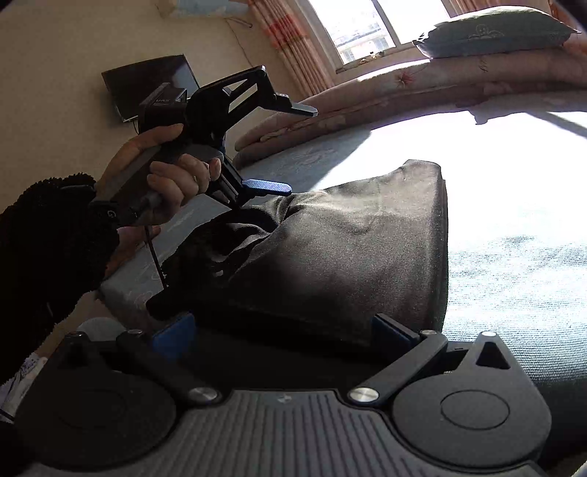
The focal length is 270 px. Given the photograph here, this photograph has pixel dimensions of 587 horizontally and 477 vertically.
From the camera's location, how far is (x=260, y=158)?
141.1 centimetres

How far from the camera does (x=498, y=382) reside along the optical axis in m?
0.049

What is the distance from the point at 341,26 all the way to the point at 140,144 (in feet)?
9.580

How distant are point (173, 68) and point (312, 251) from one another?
6.968 feet

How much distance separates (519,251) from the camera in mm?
149

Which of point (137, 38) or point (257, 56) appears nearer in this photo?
point (137, 38)

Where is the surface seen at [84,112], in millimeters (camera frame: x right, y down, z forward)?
(-1269, -871, 1211)

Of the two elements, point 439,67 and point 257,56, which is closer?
point 439,67

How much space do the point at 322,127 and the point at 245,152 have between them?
1.679 ft

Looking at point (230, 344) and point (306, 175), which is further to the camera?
point (306, 175)

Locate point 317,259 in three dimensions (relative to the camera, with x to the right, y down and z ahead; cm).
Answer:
(2.7, 0.8, 22.5)

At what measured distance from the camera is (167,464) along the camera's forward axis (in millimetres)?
34

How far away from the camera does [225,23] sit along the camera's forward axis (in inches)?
80.99

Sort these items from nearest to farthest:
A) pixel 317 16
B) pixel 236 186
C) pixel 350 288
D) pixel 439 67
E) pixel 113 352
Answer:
pixel 113 352 < pixel 350 288 < pixel 236 186 < pixel 439 67 < pixel 317 16

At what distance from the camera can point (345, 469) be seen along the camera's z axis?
0.035 m

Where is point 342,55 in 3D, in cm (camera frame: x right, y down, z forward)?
(59.4, -200.3, 226.0)

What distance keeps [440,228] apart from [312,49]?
277.6 cm

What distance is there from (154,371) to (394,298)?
0.472 ft

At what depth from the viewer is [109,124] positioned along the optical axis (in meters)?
1.356

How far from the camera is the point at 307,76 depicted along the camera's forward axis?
233.8 centimetres

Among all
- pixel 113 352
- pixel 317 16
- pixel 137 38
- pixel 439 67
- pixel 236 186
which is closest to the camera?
pixel 113 352

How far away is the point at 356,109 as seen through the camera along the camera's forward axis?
1011mm

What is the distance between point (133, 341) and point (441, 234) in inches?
8.64
